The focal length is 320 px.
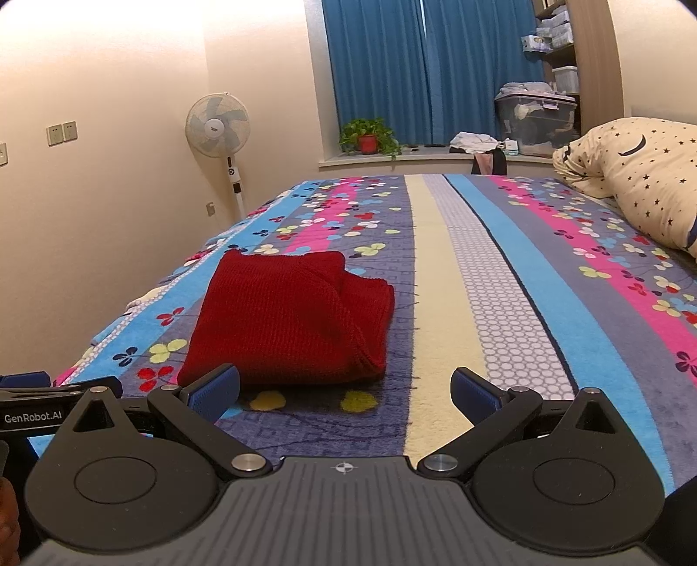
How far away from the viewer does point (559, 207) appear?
997mm

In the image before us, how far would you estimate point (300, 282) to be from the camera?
1.406ft

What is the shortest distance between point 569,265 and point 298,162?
1926mm

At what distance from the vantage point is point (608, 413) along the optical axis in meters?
0.063

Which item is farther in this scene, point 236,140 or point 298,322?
point 236,140

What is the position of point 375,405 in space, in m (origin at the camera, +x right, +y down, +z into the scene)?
(0.034, 0.125, 0.344)

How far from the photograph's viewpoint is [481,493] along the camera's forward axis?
46mm

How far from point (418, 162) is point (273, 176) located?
3.300 ft

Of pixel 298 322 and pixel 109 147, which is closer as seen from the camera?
pixel 298 322

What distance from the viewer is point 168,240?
1.728 meters

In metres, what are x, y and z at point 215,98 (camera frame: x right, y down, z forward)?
(-0.807, -1.203, 1.669)

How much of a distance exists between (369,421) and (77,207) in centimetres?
151.7

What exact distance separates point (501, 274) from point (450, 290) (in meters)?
0.130

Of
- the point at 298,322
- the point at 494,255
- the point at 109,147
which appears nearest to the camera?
the point at 298,322

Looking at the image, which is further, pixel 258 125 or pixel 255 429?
pixel 258 125

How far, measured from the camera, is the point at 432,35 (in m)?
2.007

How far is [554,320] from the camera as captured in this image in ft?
1.416

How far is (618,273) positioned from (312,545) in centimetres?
81.2

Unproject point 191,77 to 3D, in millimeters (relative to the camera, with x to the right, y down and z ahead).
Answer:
(-1058, -1470, 1705)

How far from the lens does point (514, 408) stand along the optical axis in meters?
0.075

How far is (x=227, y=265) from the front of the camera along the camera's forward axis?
0.545 metres

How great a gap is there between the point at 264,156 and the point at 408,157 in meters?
0.993

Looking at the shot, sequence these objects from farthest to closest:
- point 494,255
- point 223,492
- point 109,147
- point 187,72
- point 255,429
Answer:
point 187,72 > point 109,147 > point 494,255 > point 255,429 > point 223,492
